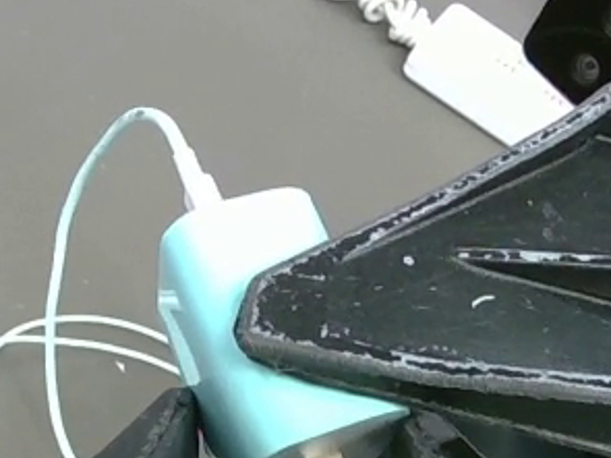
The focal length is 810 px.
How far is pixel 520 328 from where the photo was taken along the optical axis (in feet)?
0.395

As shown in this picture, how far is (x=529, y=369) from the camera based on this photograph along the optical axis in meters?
0.114

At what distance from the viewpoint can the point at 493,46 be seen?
62.1 cm

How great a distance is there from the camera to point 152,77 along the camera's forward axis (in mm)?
528

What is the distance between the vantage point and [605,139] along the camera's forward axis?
0.143 meters

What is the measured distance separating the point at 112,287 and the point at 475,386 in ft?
1.102

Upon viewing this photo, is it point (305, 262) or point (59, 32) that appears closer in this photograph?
point (305, 262)

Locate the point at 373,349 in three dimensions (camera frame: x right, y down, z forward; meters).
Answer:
(0.010, 0.017, 0.114)

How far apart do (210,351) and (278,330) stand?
0.014 metres

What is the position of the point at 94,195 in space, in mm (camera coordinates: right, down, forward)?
(-119, -18, 457)

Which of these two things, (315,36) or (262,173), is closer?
(262,173)

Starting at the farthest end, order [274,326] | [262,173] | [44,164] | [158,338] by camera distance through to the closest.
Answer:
[262,173]
[44,164]
[158,338]
[274,326]

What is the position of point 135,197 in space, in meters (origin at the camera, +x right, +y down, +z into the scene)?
(-0.097, -0.017, 0.465)

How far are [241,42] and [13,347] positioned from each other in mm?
285

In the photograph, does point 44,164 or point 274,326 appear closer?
point 274,326

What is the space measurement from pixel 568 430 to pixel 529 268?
0.025 m

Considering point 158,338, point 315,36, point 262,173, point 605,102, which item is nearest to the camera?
point 605,102

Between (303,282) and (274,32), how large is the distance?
501mm

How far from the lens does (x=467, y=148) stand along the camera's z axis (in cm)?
58.9

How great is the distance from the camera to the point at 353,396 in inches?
4.70

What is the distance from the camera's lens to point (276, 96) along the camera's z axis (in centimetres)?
55.7

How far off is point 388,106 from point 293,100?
0.241ft

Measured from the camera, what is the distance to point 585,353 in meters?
0.120
